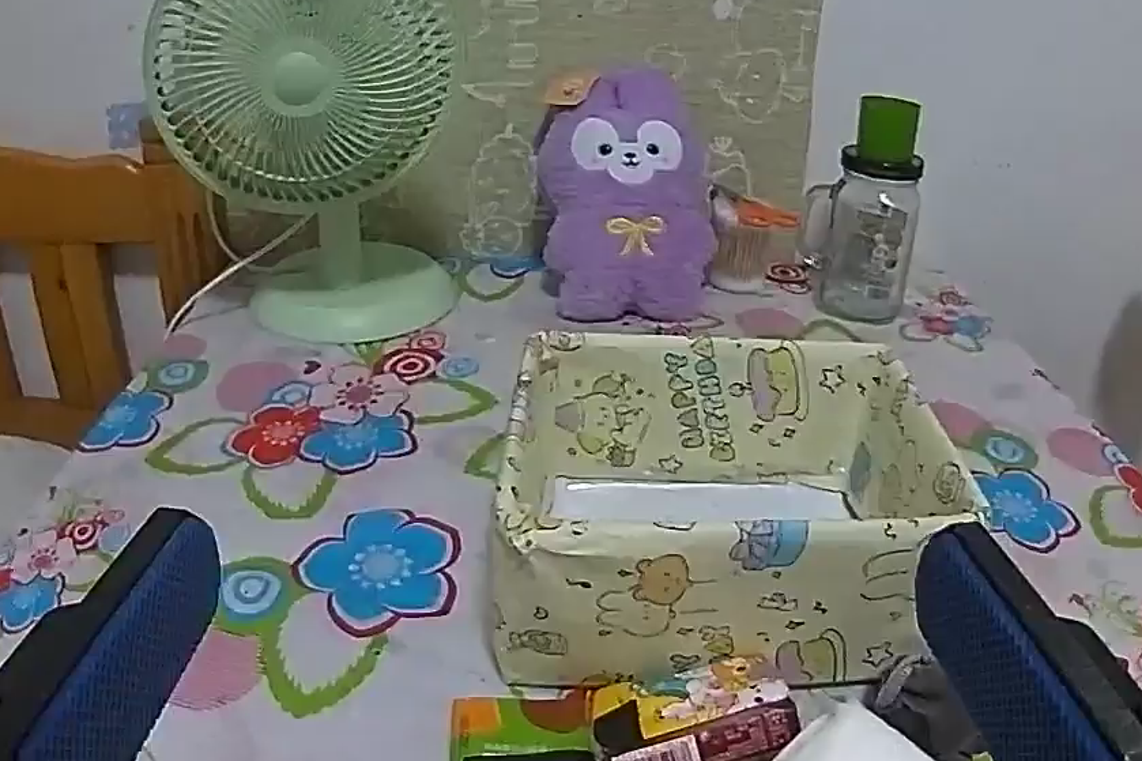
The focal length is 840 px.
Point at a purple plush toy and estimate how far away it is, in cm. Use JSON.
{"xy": [620, 164], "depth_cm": 67.4}
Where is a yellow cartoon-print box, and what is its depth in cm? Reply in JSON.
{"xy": [809, 599], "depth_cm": 30.0}
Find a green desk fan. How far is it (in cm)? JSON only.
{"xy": [301, 40], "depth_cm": 49.7}
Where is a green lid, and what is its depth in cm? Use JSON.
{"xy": [884, 120], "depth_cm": 63.4}
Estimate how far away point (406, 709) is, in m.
0.316
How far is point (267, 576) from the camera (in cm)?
38.4
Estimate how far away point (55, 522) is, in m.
0.394
